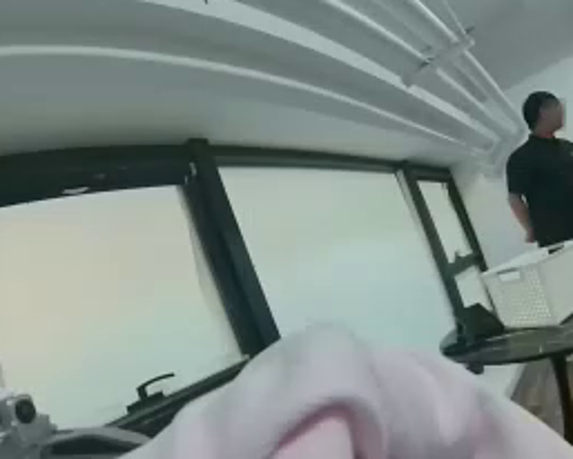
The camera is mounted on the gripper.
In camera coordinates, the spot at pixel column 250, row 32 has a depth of 120.9 centimeters.
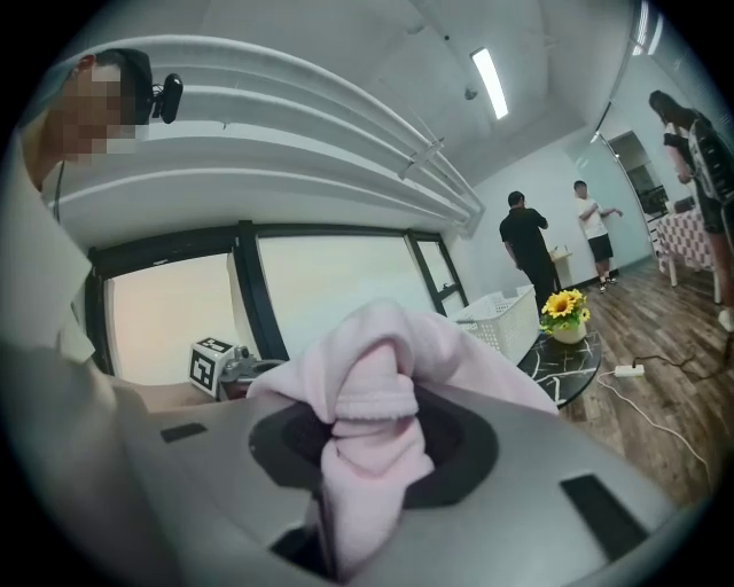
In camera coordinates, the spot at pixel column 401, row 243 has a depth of 193.2 centimeters.
